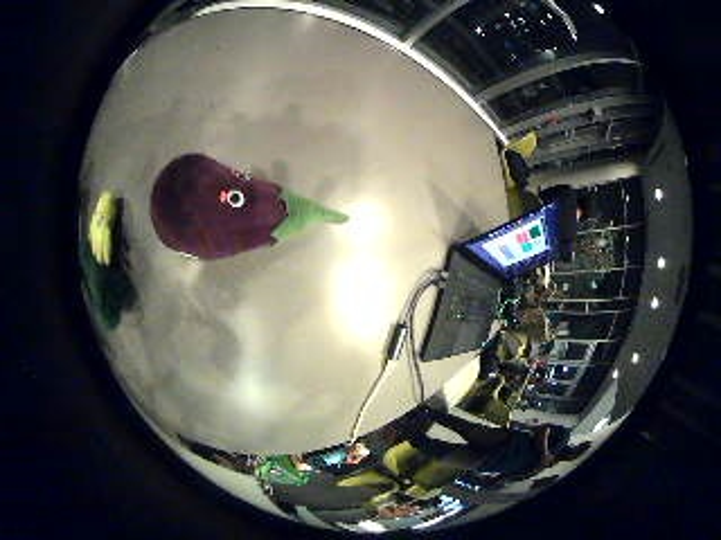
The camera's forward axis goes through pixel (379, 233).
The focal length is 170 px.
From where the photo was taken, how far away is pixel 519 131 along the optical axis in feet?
7.537

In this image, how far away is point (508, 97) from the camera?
6.632 ft

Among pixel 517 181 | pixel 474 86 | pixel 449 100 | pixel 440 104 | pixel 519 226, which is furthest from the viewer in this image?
pixel 474 86

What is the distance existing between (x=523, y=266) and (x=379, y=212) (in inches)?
19.26

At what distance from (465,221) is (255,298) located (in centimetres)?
45.9

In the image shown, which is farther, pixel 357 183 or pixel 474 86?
pixel 474 86

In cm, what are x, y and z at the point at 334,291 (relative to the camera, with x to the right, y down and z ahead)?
(-6.4, 8.7, 21.3)

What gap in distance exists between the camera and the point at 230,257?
14.6 cm

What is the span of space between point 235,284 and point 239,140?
17.4cm

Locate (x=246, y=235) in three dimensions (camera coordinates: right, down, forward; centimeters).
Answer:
(-10.9, 0.7, 11.3)

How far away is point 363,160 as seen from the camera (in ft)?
0.847

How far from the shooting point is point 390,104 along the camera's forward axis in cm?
30.7

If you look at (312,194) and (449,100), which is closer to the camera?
(312,194)

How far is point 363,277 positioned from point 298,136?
22.2 cm

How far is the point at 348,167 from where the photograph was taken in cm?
24.1

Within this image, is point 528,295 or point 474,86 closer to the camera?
point 528,295

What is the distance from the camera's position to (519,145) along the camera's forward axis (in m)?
1.401

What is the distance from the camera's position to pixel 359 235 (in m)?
0.243

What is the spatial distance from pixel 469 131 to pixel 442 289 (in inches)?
21.55

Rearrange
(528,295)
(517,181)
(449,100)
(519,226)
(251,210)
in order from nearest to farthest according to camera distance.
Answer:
1. (251,210)
2. (519,226)
3. (449,100)
4. (528,295)
5. (517,181)

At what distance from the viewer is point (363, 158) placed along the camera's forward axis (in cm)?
25.8

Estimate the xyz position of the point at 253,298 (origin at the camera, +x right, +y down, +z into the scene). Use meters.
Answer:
(-0.148, 0.082, 0.155)

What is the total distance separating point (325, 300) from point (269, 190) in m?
0.152
